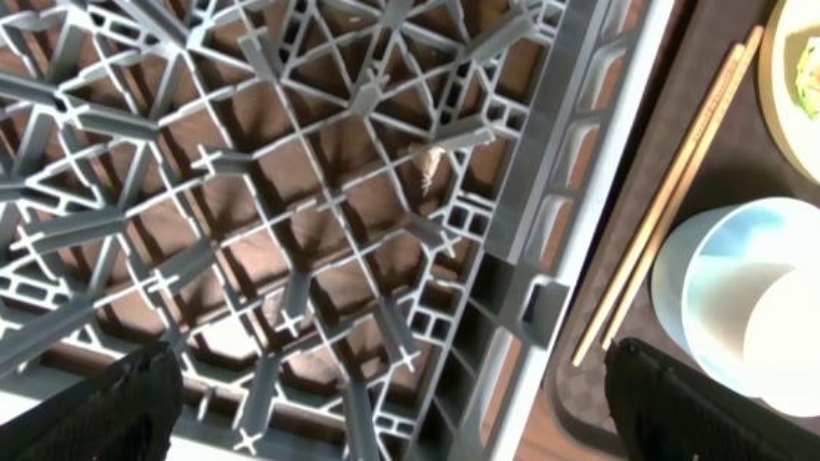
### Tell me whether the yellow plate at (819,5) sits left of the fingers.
Nope

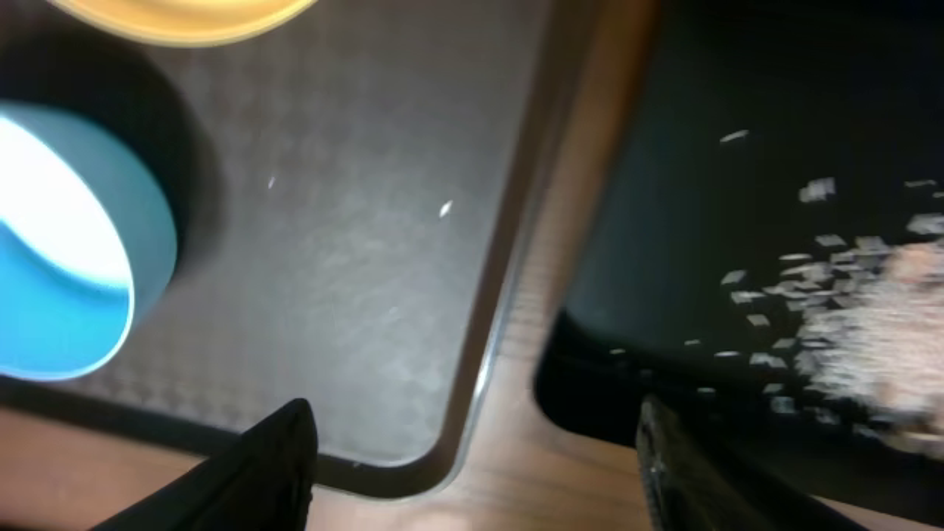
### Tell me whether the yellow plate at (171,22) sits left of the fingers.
Yep

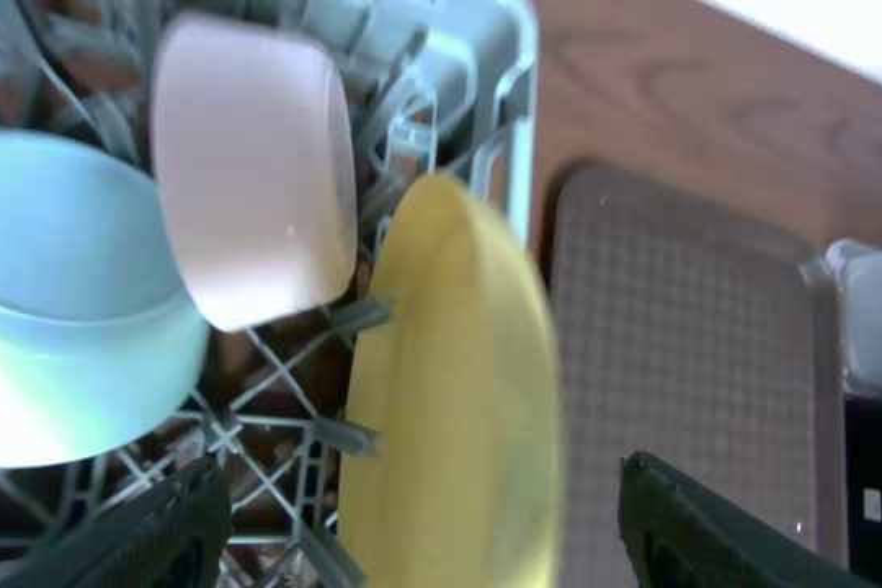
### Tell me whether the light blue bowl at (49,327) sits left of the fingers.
Yep

